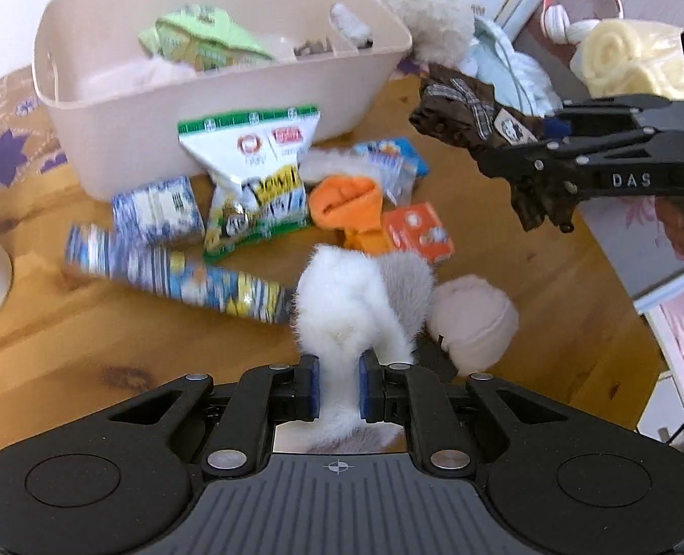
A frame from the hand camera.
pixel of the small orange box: (418, 234)
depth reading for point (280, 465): 0.05 metres
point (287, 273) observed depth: 0.22 metres
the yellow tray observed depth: Yellow tray not visible
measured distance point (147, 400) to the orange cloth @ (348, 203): 0.19 metres
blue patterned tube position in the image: (172, 276)
